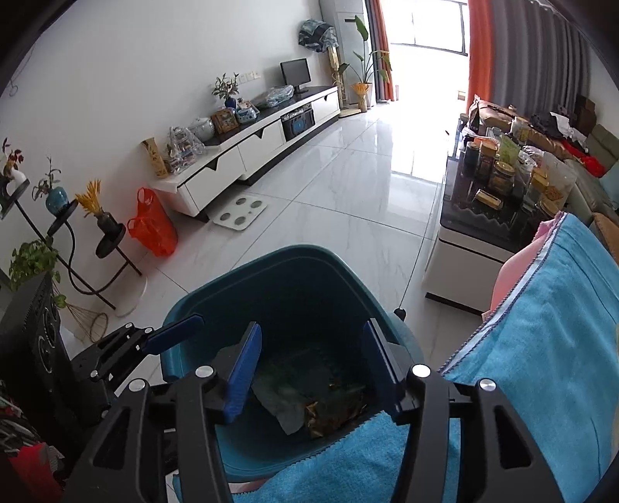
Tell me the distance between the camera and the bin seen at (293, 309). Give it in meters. 0.29
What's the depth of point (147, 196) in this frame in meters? 1.19
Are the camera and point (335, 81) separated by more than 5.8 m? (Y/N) N
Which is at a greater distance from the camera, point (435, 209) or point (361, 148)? point (361, 148)
